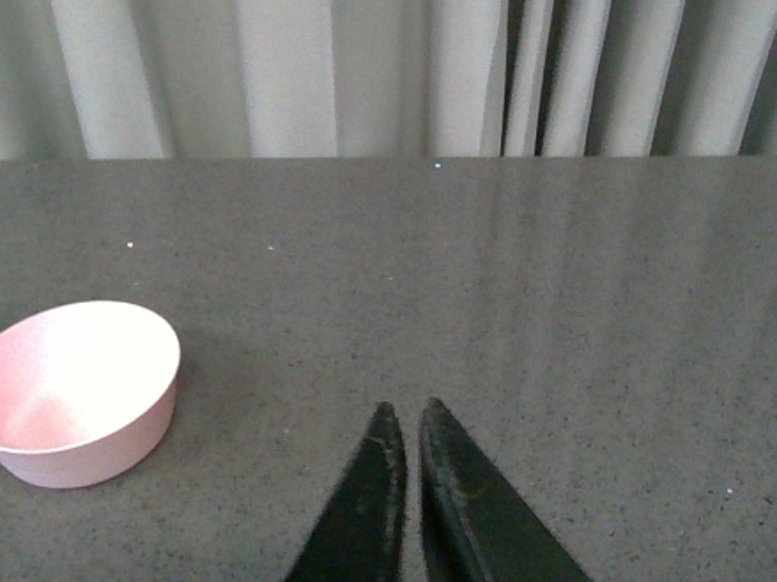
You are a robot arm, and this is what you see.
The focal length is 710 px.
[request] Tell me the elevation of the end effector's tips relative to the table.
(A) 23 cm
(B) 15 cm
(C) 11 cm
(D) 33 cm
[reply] A
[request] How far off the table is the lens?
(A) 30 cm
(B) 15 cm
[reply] A
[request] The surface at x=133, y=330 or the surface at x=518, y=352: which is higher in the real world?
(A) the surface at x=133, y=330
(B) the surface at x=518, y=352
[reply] A
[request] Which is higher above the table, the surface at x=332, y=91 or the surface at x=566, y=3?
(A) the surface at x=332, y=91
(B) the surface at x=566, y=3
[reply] B
